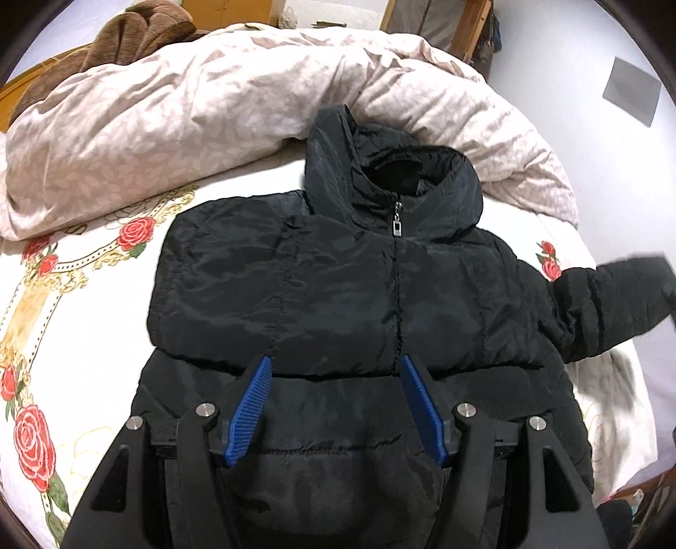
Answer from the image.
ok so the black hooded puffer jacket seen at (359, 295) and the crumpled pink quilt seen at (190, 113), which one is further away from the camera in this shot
The crumpled pink quilt.
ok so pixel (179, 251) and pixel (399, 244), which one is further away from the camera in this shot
Pixel (399, 244).
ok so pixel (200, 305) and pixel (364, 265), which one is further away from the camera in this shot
Pixel (364, 265).
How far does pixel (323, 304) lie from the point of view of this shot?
19.4cm.
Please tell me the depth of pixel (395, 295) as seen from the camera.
21.3cm.
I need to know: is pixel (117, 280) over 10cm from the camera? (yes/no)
Yes.
